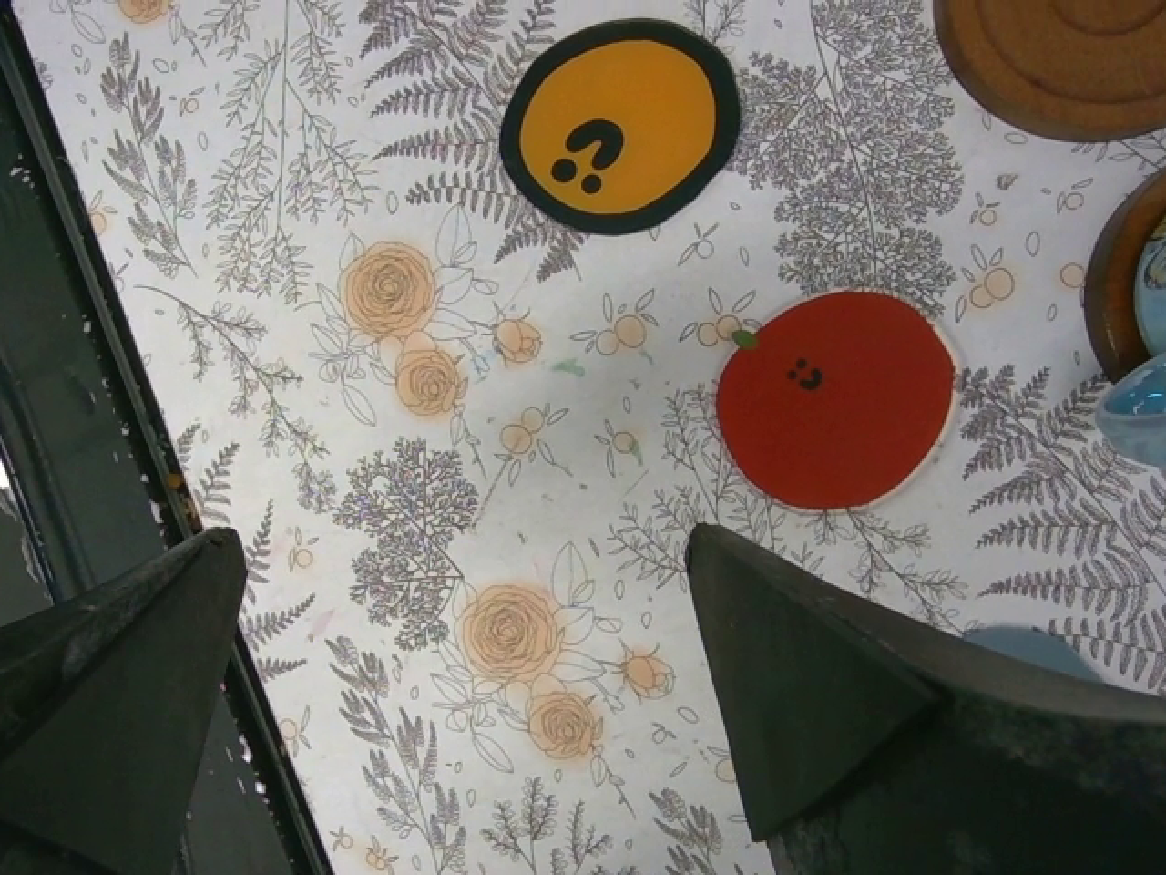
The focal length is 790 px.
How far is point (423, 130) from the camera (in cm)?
32.1
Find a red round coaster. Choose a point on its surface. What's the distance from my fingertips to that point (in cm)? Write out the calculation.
Where the fingertips would meet: at (464, 543), depth ~ 14.9 cm
Red round coaster: at (838, 378), depth ~ 29.2 cm
Forward = object depth - fingertip depth = 29.2 - 14.9 = 14.3 cm
Right of the fingertips ~ 13.9 cm
Down from the fingertips ~ -4.4 cm
Straight-line distance = sqrt(forward**2 + right**2 + down**2) = sqrt(14.3**2 + 13.9**2 + (-4.4)**2) = 20.4 cm
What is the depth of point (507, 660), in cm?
31.6
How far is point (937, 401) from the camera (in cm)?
28.6
